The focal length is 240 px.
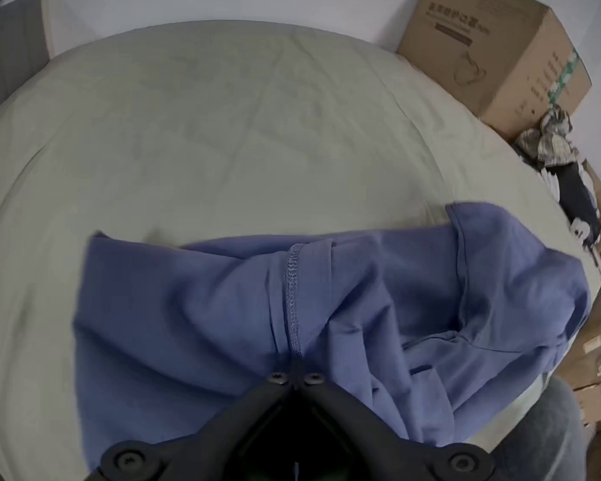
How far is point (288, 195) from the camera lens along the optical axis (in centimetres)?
18.9

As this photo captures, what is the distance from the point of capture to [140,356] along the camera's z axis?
0.352ft

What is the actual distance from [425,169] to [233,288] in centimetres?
25.5

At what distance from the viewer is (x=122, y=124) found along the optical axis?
0.204m

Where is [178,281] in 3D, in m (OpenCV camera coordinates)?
(-0.068, 0.022, 0.123)

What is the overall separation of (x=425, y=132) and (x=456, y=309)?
284mm

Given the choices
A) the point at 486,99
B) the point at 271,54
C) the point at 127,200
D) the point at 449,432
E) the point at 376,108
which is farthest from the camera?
the point at 486,99

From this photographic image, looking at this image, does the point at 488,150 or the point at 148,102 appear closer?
the point at 148,102

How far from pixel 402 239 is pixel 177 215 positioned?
0.168 m

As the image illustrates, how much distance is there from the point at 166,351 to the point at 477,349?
0.204 metres

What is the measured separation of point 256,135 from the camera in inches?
8.83

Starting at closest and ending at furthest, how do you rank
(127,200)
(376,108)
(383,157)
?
(127,200) → (383,157) → (376,108)

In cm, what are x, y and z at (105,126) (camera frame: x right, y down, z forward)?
(-21.9, -13.4, 19.9)

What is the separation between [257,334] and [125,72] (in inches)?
18.67

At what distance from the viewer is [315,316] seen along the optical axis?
0.123m

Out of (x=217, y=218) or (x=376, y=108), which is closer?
(x=217, y=218)

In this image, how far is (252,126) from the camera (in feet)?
0.760

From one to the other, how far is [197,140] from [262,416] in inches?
8.81

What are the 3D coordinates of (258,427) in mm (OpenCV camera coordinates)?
(-13, 59, 61)

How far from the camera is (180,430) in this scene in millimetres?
95

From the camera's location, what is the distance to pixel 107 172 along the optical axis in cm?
16.6

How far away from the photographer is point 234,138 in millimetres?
215

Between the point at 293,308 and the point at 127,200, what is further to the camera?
the point at 127,200
